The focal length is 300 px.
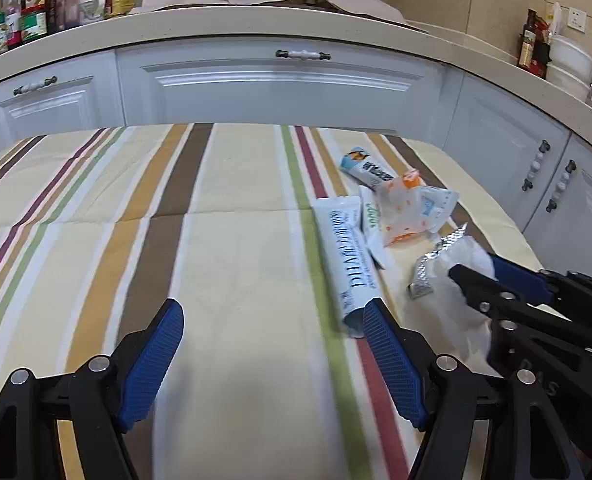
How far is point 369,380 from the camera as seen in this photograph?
0.15 metres

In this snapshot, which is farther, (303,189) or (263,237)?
(303,189)

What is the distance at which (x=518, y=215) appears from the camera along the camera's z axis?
1.726 ft

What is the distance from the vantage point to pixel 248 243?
224 millimetres

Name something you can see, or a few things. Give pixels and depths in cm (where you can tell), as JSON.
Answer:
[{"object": "white tube", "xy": [347, 253], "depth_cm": 19.0}, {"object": "small tube", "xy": [365, 169], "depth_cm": 29.1}, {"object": "orange-and-white wrapper", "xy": [403, 217], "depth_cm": 23.2}, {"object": "striped tablecloth", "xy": [224, 230], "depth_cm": 23.1}, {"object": "silver foil wrapper", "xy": [428, 263]}]

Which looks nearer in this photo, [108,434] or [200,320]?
[108,434]

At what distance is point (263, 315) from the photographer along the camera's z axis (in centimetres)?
17.9

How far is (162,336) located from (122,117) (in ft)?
2.00

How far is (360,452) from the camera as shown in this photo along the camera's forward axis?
0.12 m

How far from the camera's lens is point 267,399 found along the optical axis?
140mm

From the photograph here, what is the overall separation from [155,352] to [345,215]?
6.91 inches

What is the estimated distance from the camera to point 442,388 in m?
0.07

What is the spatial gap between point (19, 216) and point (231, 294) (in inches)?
9.85

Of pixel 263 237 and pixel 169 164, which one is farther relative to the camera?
pixel 169 164

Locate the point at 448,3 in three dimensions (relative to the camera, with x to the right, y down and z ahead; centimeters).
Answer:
(50.3, -73.1, 63.1)

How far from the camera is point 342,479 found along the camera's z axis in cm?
11.0

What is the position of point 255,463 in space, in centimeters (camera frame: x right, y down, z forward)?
(-1.7, 10.7, 11.3)

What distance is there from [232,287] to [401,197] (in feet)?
0.48
